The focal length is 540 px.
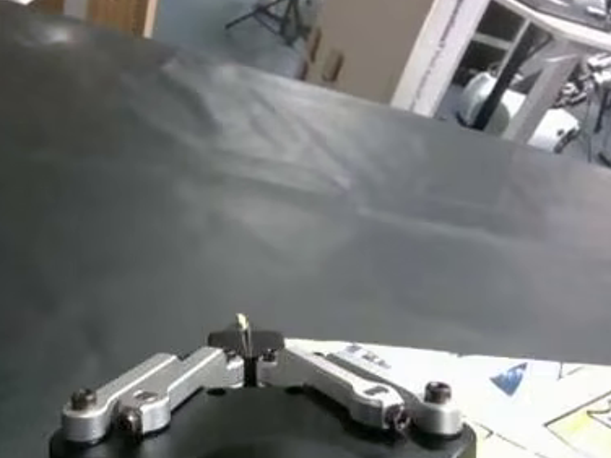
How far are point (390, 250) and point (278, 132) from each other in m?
0.13

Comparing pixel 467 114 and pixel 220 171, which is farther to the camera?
pixel 467 114

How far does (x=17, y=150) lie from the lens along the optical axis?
28.1cm

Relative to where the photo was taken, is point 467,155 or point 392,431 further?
point 467,155

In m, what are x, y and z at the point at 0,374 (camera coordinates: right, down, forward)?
(-0.110, 0.053, 0.181)

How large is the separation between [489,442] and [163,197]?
0.647 ft

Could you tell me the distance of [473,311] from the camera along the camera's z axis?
0.31 metres

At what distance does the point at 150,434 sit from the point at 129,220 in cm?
14.5

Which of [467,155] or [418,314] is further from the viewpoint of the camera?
[467,155]

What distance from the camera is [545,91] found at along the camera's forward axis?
1.52 meters

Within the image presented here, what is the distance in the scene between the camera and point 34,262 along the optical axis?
22.6 centimetres

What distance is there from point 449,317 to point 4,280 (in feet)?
0.73

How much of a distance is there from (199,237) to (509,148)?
355 millimetres

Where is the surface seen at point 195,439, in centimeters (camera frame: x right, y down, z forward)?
(-3.1, 5.8, 14.6)

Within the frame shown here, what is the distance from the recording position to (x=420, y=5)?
113.1cm

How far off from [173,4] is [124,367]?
133.37 inches

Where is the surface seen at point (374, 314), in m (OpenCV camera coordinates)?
(0.034, 0.043, 0.281)

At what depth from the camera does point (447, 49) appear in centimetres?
114.6

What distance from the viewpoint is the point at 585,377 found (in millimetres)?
291

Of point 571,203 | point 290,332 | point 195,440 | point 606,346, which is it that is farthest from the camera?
point 571,203

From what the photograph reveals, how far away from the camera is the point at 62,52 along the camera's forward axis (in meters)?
0.39

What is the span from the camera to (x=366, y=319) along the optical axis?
0.28 m

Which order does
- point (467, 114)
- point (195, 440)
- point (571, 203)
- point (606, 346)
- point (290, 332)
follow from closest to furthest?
point (195, 440) → point (290, 332) → point (606, 346) → point (571, 203) → point (467, 114)
